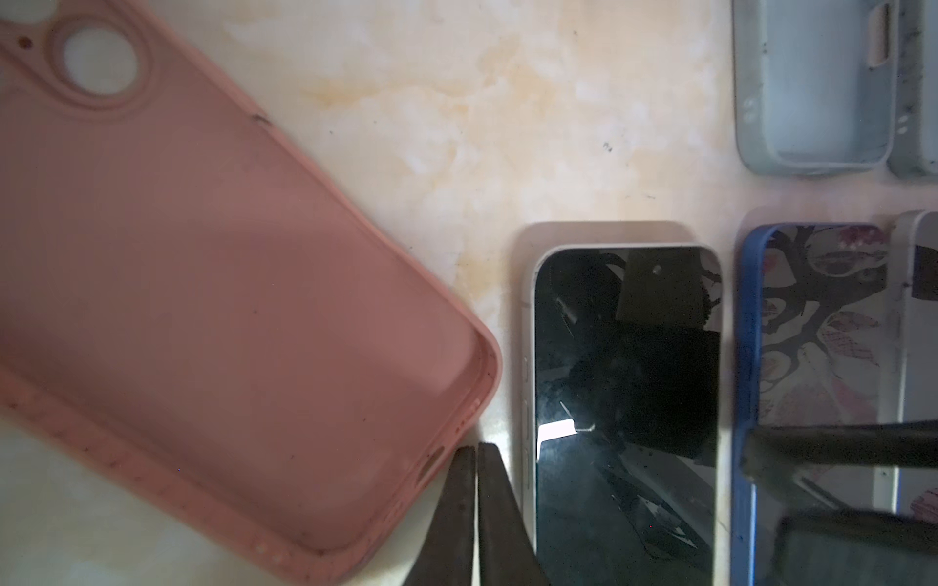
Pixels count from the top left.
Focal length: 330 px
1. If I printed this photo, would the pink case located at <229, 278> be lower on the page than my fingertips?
no
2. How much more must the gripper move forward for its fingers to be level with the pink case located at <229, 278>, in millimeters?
9 mm
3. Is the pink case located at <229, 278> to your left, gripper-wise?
yes
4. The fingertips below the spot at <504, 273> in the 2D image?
yes
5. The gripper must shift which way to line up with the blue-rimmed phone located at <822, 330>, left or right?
right
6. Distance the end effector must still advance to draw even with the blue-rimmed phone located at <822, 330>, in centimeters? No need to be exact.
5 cm
